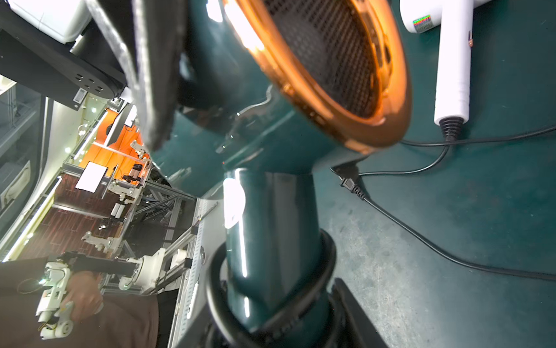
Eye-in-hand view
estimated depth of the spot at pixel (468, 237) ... 23.3 cm
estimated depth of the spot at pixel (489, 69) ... 27.5 cm
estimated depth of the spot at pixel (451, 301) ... 22.6 cm
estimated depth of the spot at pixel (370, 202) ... 33.1 cm
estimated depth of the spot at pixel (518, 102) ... 24.0 cm
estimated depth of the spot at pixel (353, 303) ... 8.1 cm
